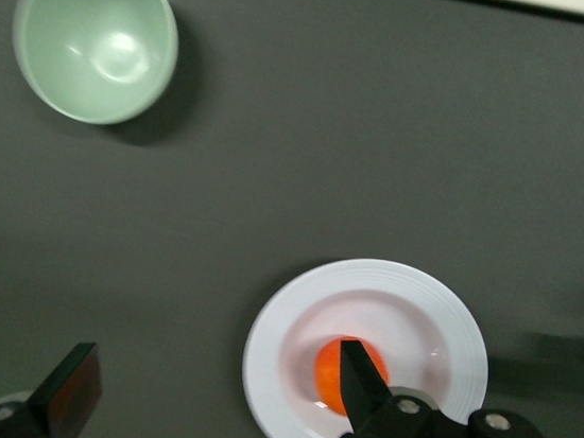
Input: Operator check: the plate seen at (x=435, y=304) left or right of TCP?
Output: right
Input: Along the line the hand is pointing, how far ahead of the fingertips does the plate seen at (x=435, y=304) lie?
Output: 206 millimetres
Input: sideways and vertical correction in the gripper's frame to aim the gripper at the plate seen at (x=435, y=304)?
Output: right: 181 millimetres / down: 39 millimetres
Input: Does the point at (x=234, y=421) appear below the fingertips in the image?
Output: yes
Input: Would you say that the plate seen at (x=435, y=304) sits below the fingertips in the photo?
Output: no
